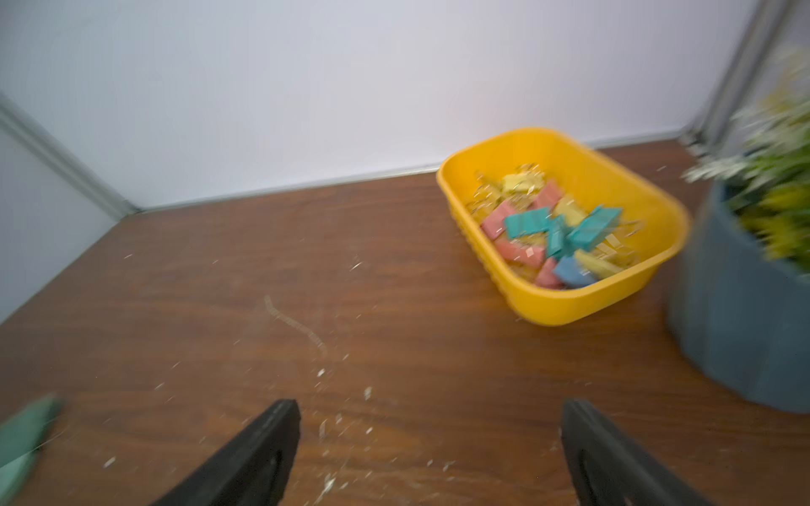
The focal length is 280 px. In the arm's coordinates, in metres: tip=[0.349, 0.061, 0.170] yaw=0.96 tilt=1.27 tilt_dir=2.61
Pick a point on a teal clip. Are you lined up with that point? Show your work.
Teal clip: pixel (524, 224)
Going straight down, the gripper lands at: (472, 496)
Error right in the image ≈ 0.091 m
Error up in the image ≈ 0.222 m
Image right, in the arm's axes = (cos(yaw), sin(yaw)) = (cos(0.96), sin(0.96)) = (0.574, 0.819)
Image up, in the arm's axes = (-sin(yaw), cos(yaw)) = (-0.819, 0.574)
Move = error right × image right + error up × image up = 0.091 × (0.574, 0.819) + 0.222 × (-0.819, 0.574) = (-0.130, 0.202) m
New position = tip + move = (0.349, 0.061) + (-0.130, 0.202) = (0.219, 0.263) m
Distance to move = √((-0.130)² + 0.202²) = 0.240 m
Lined up (within 0.02 m)? 0.240 ≥ 0.02, so no
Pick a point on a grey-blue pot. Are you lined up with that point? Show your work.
Grey-blue pot: pixel (738, 315)
Going straight down, the gripper lands at: (472, 496)
Error right in the image ≈ 0.174 m
Error up in the image ≈ 0.066 m
Image right, in the arm's axes = (cos(yaw), sin(yaw)) = (cos(0.96), sin(0.96)) = (0.574, 0.819)
Image up, in the arm's axes = (-sin(yaw), cos(yaw)) = (-0.819, 0.574)
Move = error right × image right + error up × image up = 0.174 × (0.574, 0.819) + 0.066 × (-0.819, 0.574) = (0.046, 0.180) m
New position = tip + move = (0.349, 0.061) + (0.046, 0.180) = (0.395, 0.241) m
Distance to move = √(0.046² + 0.180²) = 0.186 m
Lined up (within 0.02 m)? 0.186 ≥ 0.02, so no
